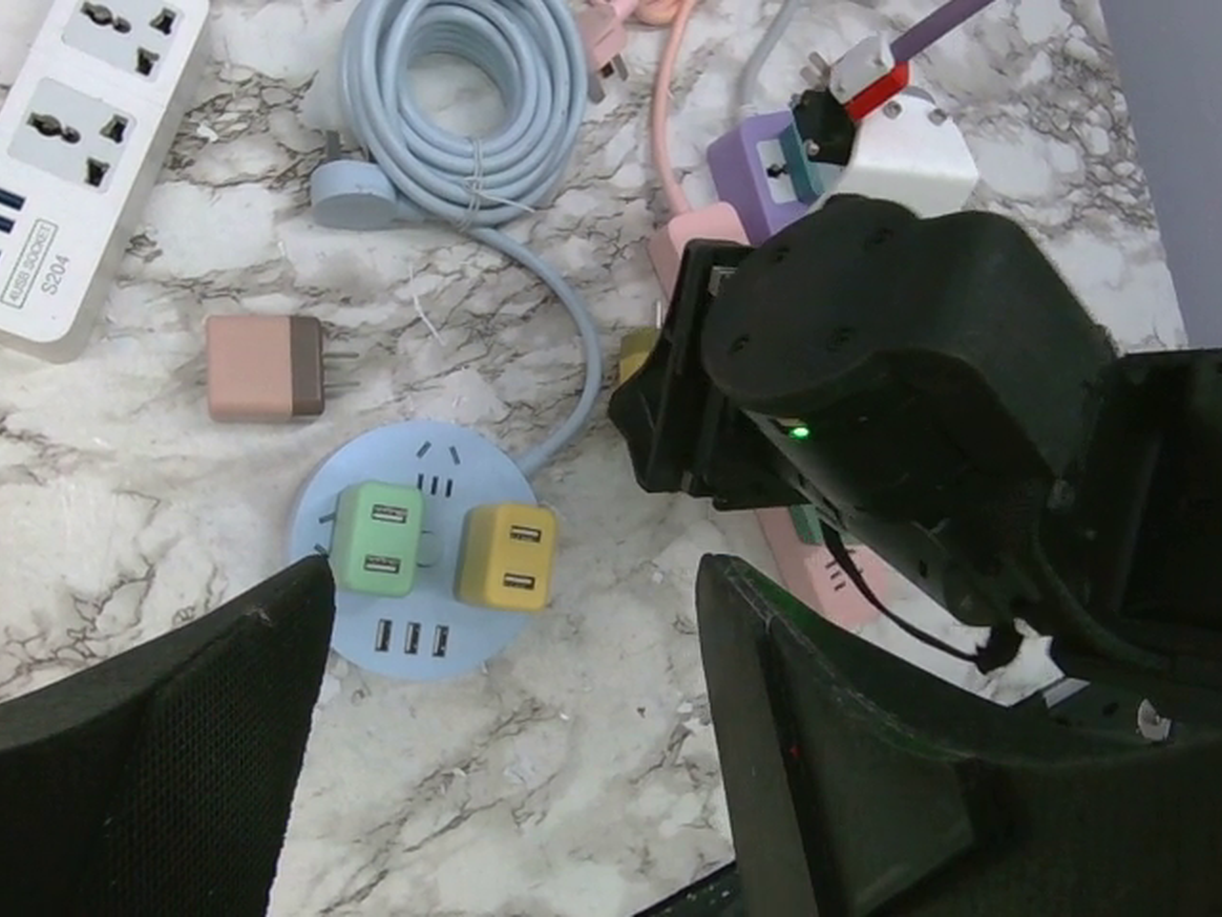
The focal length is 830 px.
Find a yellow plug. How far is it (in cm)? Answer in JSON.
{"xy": [510, 530], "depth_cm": 31.2}
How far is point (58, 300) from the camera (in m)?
0.297
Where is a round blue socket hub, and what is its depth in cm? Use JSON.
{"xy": [421, 639], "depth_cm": 33.9}
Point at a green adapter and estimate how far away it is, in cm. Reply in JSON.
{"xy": [377, 507], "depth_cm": 29.2}
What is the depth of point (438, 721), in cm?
36.8
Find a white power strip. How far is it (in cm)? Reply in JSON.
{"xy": [73, 153], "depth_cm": 30.4}
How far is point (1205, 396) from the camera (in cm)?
18.5
